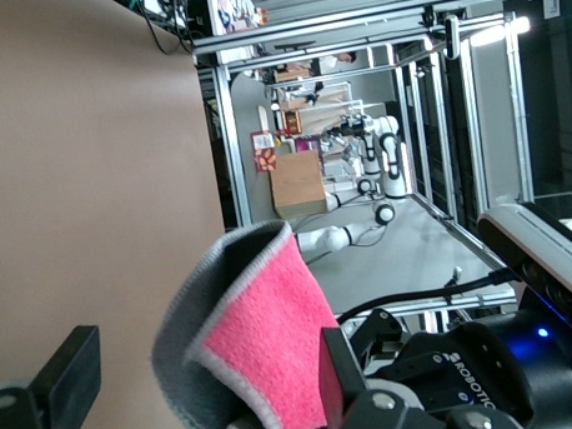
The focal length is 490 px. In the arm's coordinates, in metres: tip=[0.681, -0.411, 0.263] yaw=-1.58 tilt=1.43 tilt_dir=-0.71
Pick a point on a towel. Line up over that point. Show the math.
Towel: pixel (261, 342)
Spot straight below the gripper: left of the picture
Gap right in the picture ≈ 0.017 m
Gap up in the picture ≈ 0.006 m
Picture right, in the arm's axes = (cos(yaw), sin(yaw)) = (cos(-1.58), sin(-1.58)) = (-0.009, -1.000)
Picture up, in the arm's axes = (-sin(yaw), cos(yaw)) = (1.000, -0.009)
Move = gap right · picture right + gap up · picture up = 0.017 · (-0.009, -1.000) + 0.006 · (1.000, -0.009) = (0.006, -0.017) m
New position = tip + move = (0.681, -0.411) + (0.006, -0.017) = (0.687, -0.428) m
Distance to move = √(0.006² + (-0.017)²) = 0.018 m
Lined up already (within 0.02 m)? 0.018 < 0.02, so yes
